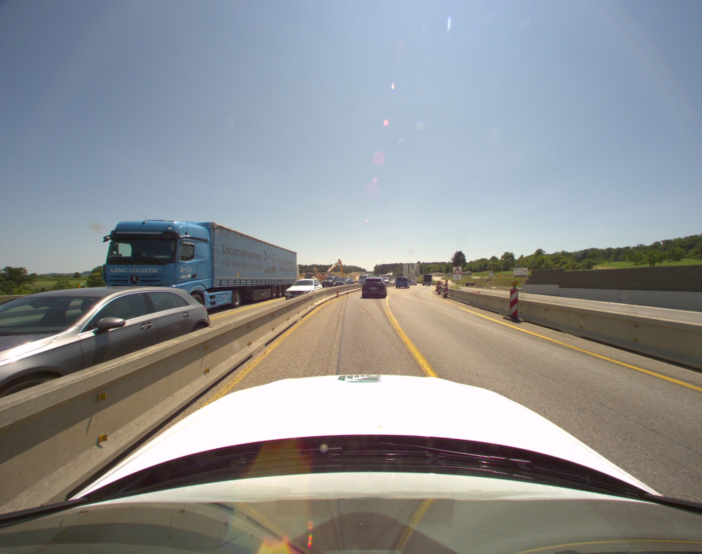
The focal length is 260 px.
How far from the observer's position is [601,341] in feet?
21.7

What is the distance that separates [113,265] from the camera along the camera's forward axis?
361 inches

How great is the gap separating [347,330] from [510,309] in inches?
263

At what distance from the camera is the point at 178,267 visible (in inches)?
369

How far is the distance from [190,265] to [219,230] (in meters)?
2.79

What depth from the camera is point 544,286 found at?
174ft

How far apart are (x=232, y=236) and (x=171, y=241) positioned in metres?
3.94

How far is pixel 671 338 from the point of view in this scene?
5023 millimetres

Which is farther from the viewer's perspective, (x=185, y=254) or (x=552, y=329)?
(x=185, y=254)

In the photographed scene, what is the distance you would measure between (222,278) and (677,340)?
1449 cm

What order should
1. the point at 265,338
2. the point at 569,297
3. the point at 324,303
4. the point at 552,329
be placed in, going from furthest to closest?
the point at 569,297, the point at 324,303, the point at 552,329, the point at 265,338

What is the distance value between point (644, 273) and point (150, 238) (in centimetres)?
5223

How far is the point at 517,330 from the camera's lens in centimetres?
776

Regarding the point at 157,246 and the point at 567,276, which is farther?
the point at 567,276

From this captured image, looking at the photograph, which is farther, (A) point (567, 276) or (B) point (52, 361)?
(A) point (567, 276)

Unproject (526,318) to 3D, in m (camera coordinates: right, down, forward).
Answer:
(6.28, 1.58, 9.70)

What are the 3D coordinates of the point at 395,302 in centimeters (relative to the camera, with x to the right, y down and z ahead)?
(243, 166, 1625)

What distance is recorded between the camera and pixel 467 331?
743cm

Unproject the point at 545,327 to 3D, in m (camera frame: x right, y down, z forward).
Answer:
(6.16, 1.67, 8.56)

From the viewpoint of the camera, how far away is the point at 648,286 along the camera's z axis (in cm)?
3442

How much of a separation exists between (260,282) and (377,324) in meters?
10.8

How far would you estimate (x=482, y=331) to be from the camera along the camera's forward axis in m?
7.52

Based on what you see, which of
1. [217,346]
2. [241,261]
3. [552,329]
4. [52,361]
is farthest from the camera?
[241,261]
